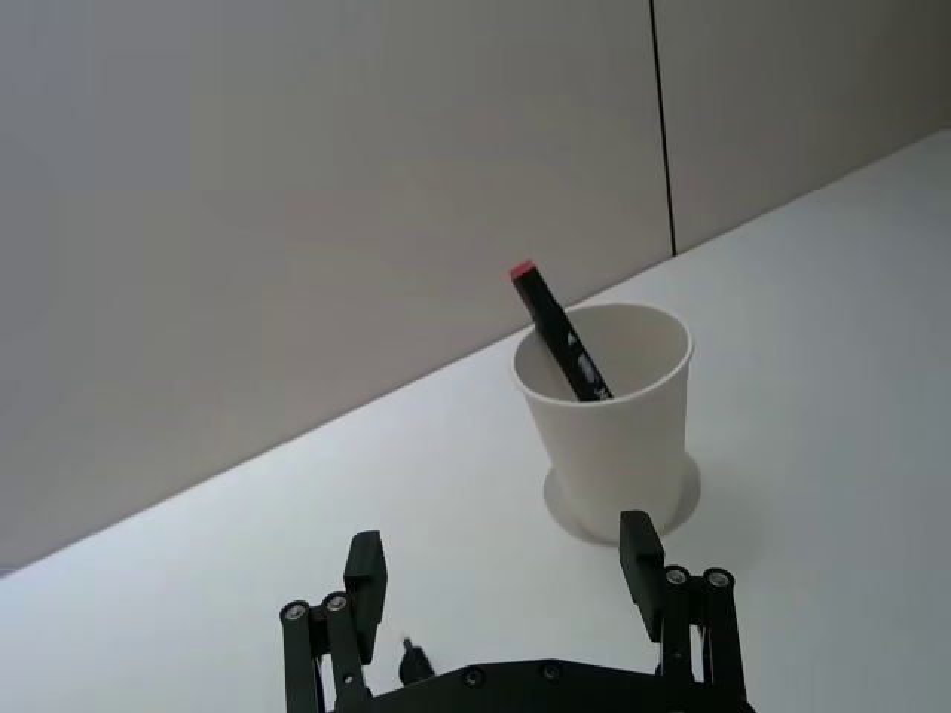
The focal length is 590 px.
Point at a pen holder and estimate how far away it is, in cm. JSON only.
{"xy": [615, 449], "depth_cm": 26.9}
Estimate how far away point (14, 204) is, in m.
0.336
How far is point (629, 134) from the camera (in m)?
0.499
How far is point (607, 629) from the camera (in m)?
0.280
